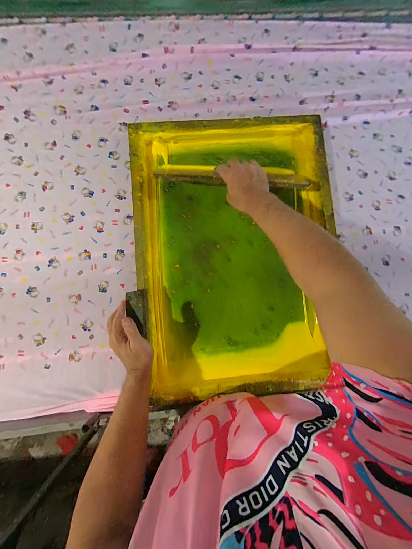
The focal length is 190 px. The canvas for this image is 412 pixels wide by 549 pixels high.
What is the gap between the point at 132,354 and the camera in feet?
1.229

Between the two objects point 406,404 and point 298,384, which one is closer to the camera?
point 406,404

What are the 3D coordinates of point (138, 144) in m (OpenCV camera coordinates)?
(-0.180, -0.346, 0.493)

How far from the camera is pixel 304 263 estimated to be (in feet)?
1.042

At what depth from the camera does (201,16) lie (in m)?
0.589

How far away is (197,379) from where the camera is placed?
1.574 ft

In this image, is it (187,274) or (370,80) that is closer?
(187,274)

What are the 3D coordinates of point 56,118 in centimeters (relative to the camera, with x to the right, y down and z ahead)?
(-42.5, -44.5, 52.8)

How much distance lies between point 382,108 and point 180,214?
720 mm

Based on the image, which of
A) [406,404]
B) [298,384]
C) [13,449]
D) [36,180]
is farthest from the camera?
[13,449]

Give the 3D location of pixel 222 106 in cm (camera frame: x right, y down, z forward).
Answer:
(4.7, -49.0, 54.0)

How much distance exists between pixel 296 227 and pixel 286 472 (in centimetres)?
32.8

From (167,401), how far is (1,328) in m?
0.473

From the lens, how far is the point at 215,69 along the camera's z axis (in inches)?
22.08

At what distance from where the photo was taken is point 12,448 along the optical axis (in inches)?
52.42

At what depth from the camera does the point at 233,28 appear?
0.574m

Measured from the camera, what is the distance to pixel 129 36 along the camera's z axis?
564 mm

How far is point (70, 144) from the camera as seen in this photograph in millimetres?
528

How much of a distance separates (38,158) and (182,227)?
0.449m

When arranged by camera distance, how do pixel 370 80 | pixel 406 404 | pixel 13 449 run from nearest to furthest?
pixel 406 404 → pixel 370 80 → pixel 13 449

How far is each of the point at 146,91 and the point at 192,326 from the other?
704mm

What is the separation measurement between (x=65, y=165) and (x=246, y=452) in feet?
2.452

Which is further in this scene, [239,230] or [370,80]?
[370,80]
